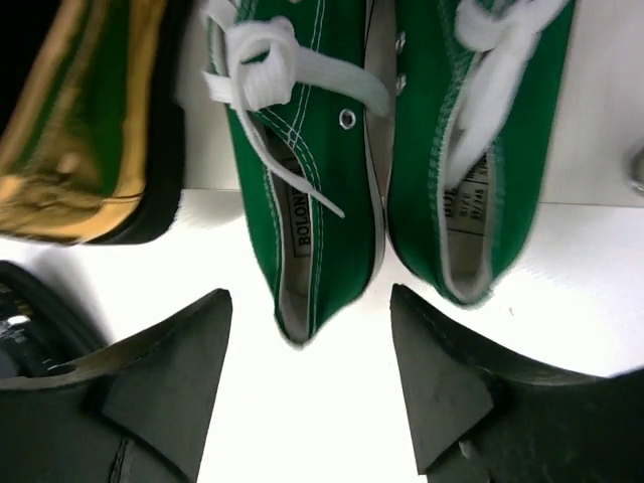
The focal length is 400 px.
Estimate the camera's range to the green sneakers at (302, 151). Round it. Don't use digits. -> Fifteen centimetres
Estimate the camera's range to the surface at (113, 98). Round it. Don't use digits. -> Eighteen centimetres
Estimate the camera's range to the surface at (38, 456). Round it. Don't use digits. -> Five centimetres
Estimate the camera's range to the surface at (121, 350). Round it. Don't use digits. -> Nine centimetres
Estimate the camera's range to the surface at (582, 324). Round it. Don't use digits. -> Twenty-seven centimetres
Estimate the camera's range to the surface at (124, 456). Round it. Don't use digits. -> Seven centimetres
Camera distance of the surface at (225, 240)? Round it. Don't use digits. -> Thirty-one centimetres
